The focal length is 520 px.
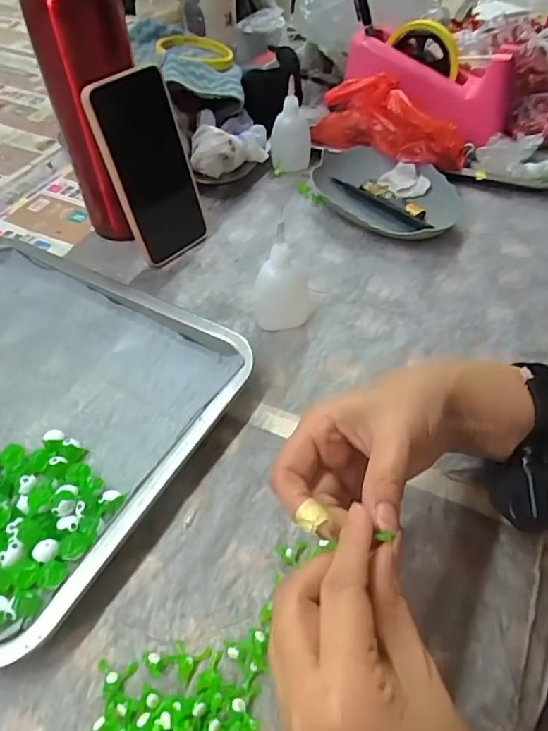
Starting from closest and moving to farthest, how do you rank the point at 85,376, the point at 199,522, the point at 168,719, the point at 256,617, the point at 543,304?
1. the point at 168,719
2. the point at 256,617
3. the point at 199,522
4. the point at 85,376
5. the point at 543,304

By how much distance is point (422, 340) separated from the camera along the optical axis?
0.431 m

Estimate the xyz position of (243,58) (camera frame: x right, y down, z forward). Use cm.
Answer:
(-4.3, -43.9, 72.8)

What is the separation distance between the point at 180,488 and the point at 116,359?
0.430ft

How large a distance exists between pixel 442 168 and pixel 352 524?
45.0 centimetres

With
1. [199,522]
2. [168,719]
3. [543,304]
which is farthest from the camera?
[543,304]

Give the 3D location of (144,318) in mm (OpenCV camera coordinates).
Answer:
(-110, -40, 439)

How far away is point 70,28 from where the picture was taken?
1.277 feet

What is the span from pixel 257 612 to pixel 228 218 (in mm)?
383

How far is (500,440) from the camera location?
1.034ft

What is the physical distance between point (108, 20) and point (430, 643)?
491mm

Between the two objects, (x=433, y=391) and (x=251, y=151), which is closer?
(x=433, y=391)

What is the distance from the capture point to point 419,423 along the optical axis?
0.892 ft

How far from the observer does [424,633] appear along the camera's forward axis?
0.296 meters

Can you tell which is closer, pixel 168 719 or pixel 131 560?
pixel 168 719

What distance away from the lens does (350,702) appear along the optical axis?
18.5 centimetres

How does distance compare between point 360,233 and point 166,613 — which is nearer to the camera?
point 166,613

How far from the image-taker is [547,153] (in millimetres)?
585

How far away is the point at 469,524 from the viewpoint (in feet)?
1.086

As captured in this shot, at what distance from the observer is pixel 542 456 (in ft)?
1.040

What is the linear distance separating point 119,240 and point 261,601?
0.371m

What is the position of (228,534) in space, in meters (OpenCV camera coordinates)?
(-0.028, 0.105, 0.331)

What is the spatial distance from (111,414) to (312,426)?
0.610ft
